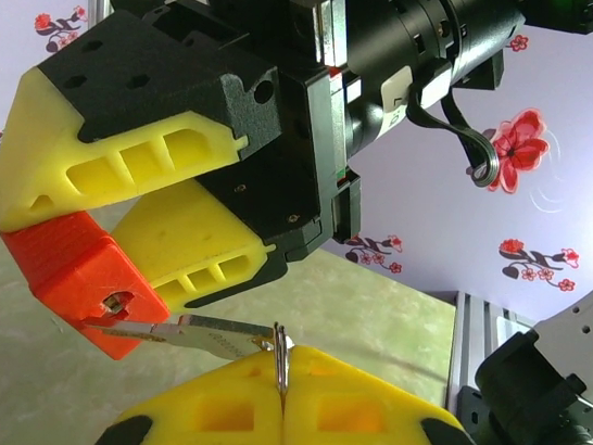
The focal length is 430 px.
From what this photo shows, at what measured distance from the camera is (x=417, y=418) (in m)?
0.065

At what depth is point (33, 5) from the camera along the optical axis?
2.055 ft

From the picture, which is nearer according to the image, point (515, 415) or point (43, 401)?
point (515, 415)

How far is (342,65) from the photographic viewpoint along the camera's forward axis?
11.8 cm

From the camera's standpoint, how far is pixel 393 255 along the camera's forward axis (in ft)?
2.365

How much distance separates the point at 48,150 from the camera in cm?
9.0

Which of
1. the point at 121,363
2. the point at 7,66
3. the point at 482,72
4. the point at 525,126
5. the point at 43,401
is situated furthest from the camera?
the point at 7,66

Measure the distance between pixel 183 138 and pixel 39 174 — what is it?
3.3 cm

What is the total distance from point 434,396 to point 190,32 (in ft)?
1.578

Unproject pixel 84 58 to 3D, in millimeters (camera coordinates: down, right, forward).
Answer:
(-42, -54, 105)

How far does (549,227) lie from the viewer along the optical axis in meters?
0.621

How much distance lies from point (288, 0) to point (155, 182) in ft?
0.197

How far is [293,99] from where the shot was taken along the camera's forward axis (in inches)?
4.42

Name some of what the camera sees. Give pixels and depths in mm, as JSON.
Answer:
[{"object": "keyhole", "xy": [117, 304], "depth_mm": 111}, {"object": "key", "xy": [209, 334], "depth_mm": 95}]

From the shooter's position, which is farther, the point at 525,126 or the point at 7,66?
the point at 7,66

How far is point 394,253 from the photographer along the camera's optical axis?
0.719m

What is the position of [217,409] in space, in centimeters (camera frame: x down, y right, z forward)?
(3.2, -1.3, 7.2)

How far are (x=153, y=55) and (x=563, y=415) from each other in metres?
0.366
